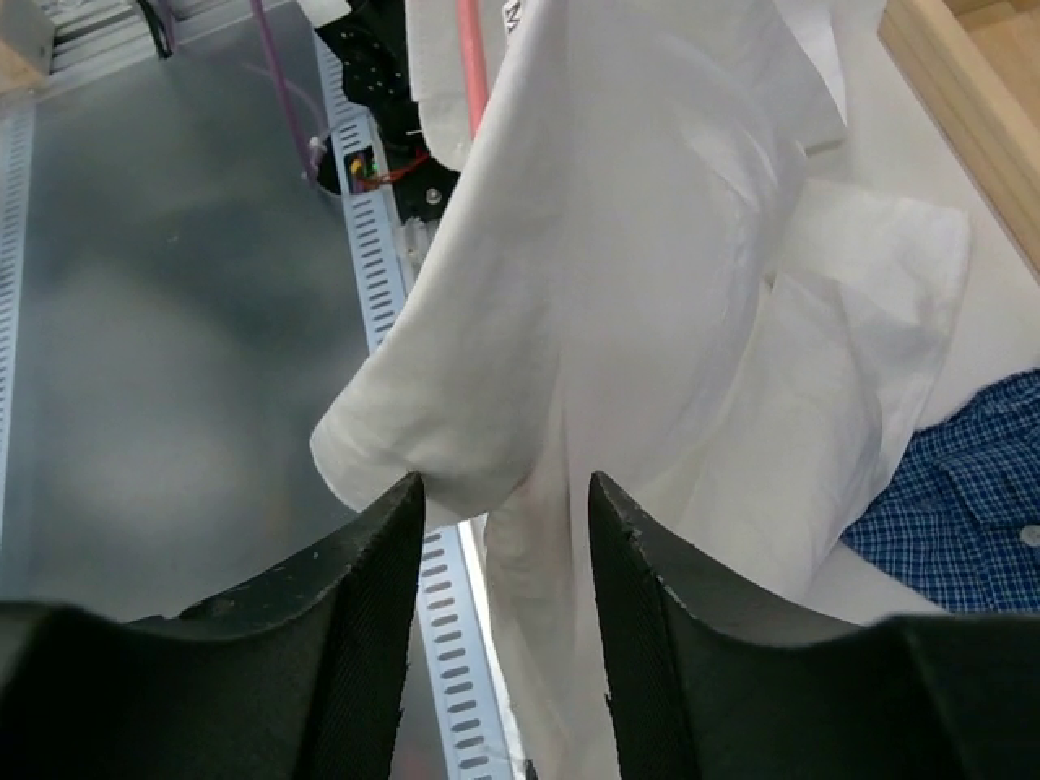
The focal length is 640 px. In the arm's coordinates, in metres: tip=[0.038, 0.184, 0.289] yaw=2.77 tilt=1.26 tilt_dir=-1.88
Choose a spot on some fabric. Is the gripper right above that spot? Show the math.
Fabric: at (951, 528)
Going straight down, the gripper lands at: (599, 589)
Gap right in the picture: about 0.209 m
Gap up in the picture: about 0.029 m
Picture right, in the arm's axes = (cos(yaw), sin(yaw)) = (cos(2.77), sin(2.77)) = (-0.932, 0.363)
Picture up, in the arm's axes = (-sin(yaw), cos(yaw)) = (-0.363, -0.932)
Move = gap right * picture right + gap up * picture up = 0.209 * (-0.932, 0.363) + 0.029 * (-0.363, -0.932) = (-0.205, 0.049) m
New position = tip + move = (0.038, 0.184) + (-0.205, 0.049) = (-0.167, 0.233) m
Length of the move = sqrt((-0.205)^2 + 0.049^2) = 0.211 m
Lined up (within 0.02 m)? 0.211 >= 0.02, so no
